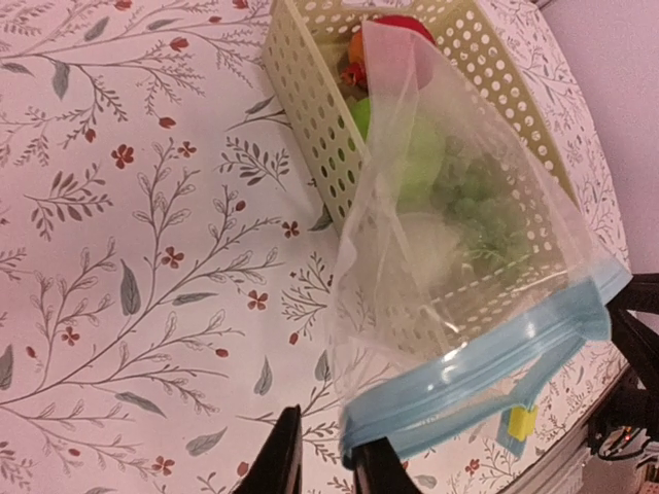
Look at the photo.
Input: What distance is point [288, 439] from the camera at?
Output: About 7.4 centimetres from the camera.
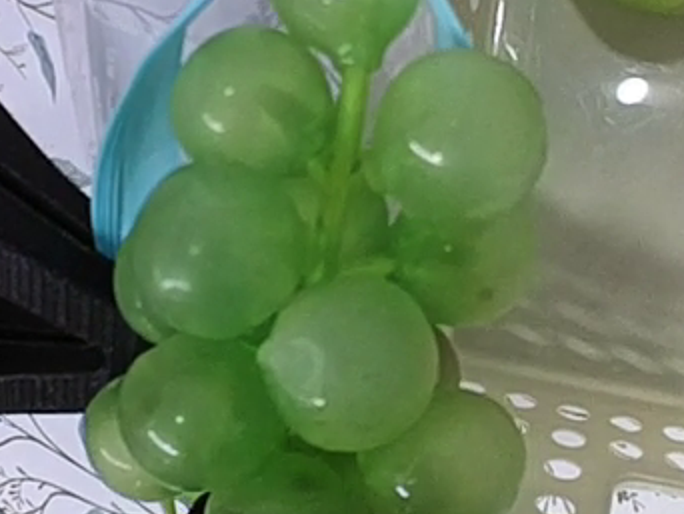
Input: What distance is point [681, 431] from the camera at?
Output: About 16.8 centimetres from the camera.
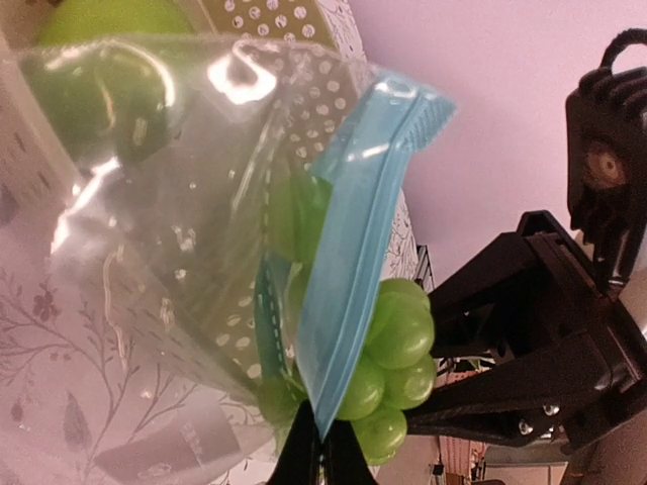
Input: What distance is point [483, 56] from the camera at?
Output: About 51.3 centimetres from the camera.
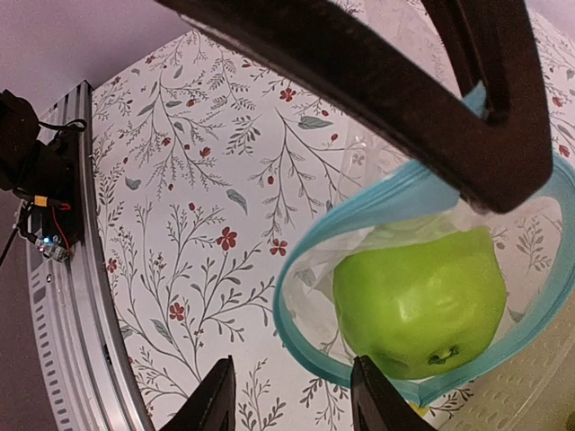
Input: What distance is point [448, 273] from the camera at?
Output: About 8.8 centimetres from the camera.
